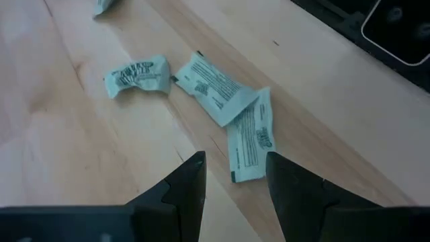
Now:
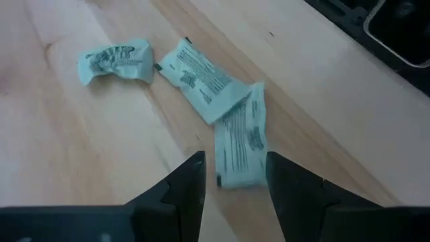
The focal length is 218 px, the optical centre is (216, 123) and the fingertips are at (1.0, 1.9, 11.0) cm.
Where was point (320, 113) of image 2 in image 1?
[323, 113]
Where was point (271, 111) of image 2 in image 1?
[278, 113]
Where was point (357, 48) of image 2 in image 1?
[356, 50]
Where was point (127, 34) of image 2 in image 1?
[146, 51]
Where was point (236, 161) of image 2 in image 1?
[247, 159]
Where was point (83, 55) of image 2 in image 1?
[109, 72]
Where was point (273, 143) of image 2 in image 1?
[281, 142]
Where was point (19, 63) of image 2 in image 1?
[54, 82]
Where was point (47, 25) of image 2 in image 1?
[76, 47]
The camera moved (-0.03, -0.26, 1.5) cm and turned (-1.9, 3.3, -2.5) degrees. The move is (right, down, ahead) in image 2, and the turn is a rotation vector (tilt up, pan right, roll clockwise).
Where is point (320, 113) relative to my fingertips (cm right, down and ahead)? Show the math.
Match in image 1: (323, 113)
Lens distortion: small
Without the rotation = (323, 113) rotated by (1.9, -3.3, 2.5) degrees = (308, 110)
Parallax in x = 308 - 320 = -12 px
Pixels from centre = 308 - 216 = 92 px
Depth = (focal length · move right - pixels from centre · move ahead) / parallax = (218 · (-0.03) - 92 · 1.5) / (-12) = (-6.54 - 138) / (-12) = -144.54 / (-12) = 12.0 cm
Right of the camera = (x - centre x) · depth / focal length = (320 - 216) · 12.0 / 218 = 5.7 cm
Down from the camera = (y - centre y) · depth / focal length = (113 - 123) · 12.0 / 218 = -0.6 cm
From the fingertips = (right, down, depth) - fingertips = (5.7, -0.6, 12.0) - (1.0, 1.9, 11.0) = (4.7, -2.5, 1.0) cm
If I closed now, would that point be between the fingertips? no
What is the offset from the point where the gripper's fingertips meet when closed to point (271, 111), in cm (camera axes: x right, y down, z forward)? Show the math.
Match in image 1: (278, 113)
Lens distortion: small
Without the rotation = (278, 113) rotated by (1.9, -3.3, 2.5) degrees = (265, 108)
Parallax in x = 265 - 271 = -6 px, too small to triangulate
Depth ≈ 13.2 cm
Right of the camera = (x - centre x) · depth / focal length = (271 - 216) · 13.2 / 218 = 3.3 cm
Down from the camera = (y - centre y) · depth / focal length = (111 - 123) · 13.2 / 218 = -0.7 cm
From the fingertips = (right, down, depth) - fingertips = (3.3, -0.7, 13.2) - (1.0, 1.9, 11.0) = (2.3, -2.6, 2.2) cm
If I closed now, would that point be between the fingertips? no
